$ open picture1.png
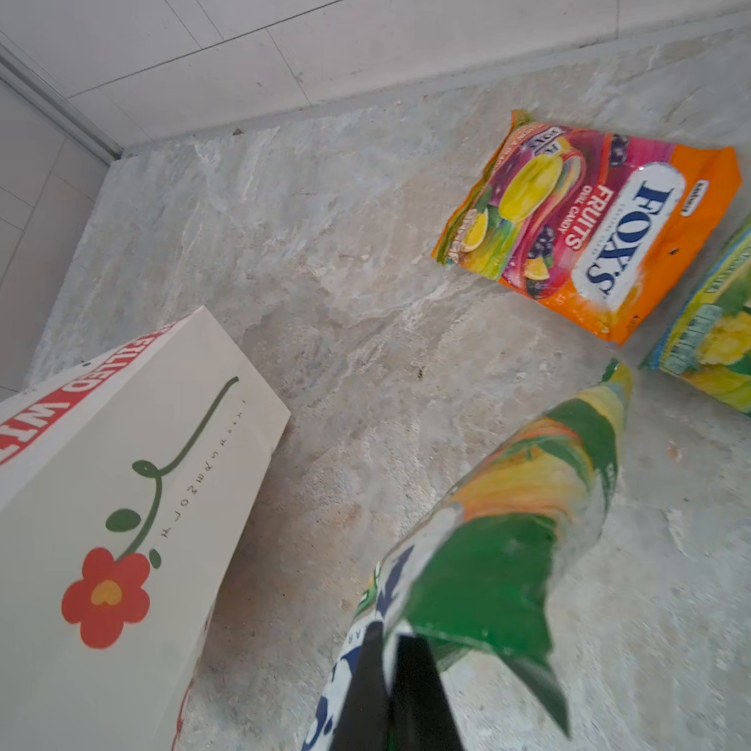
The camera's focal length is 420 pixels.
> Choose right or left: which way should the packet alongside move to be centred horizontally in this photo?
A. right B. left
B
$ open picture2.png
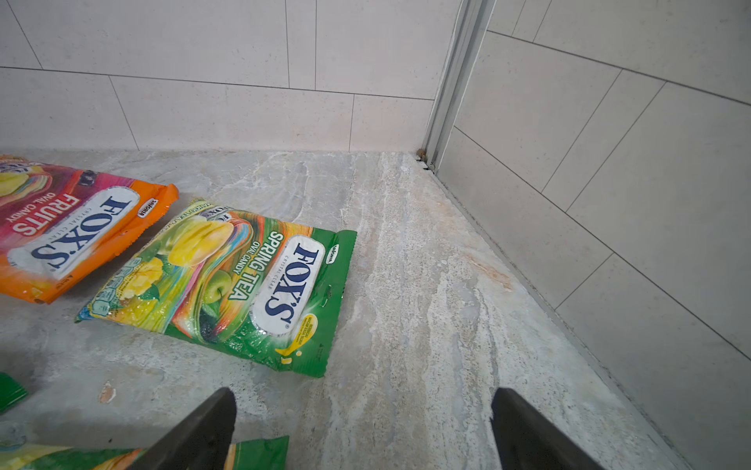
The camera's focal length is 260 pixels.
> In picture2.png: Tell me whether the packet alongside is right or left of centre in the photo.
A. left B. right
A
